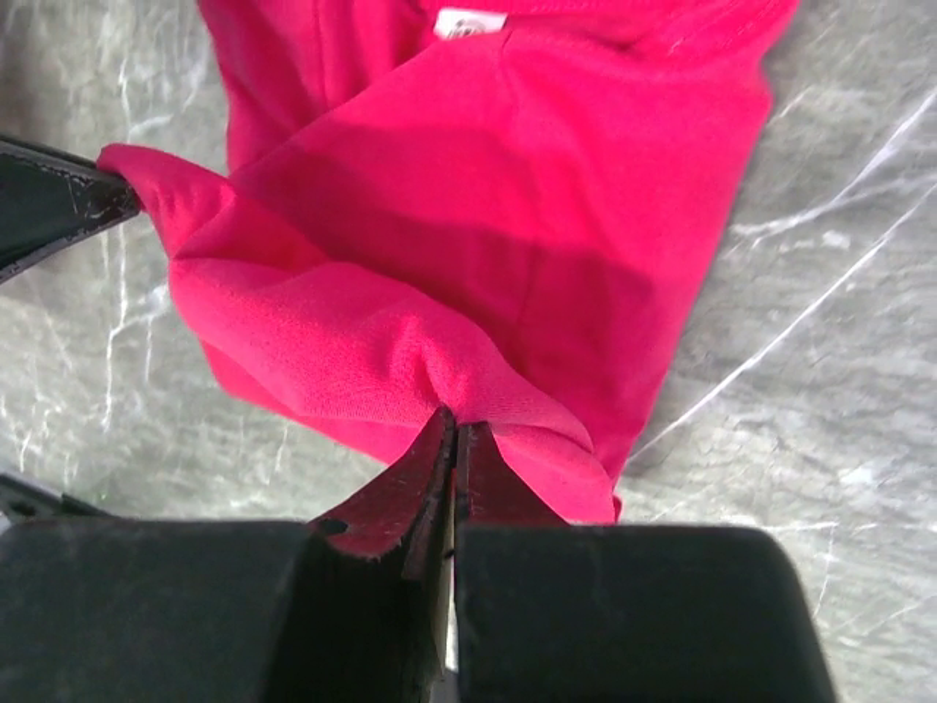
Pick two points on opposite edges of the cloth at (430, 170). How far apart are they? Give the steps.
Actual size ≈ 20.1 cm
Edges: (227, 94), (705, 274)
Size in the image = √((705 - 227)² + (274 - 94)²) = 511 px
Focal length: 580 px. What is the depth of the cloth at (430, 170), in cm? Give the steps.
Depth = focal length · actual size / size in the image = 580 · 20.1 / 511 = 22.8 cm
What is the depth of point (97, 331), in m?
0.371
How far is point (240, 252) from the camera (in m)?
0.195
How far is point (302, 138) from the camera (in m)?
0.223
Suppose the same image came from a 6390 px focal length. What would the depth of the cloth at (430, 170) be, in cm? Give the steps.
Depth = focal length · actual size / size in the image = 6390 · 20.1 / 511 = 251.3 cm
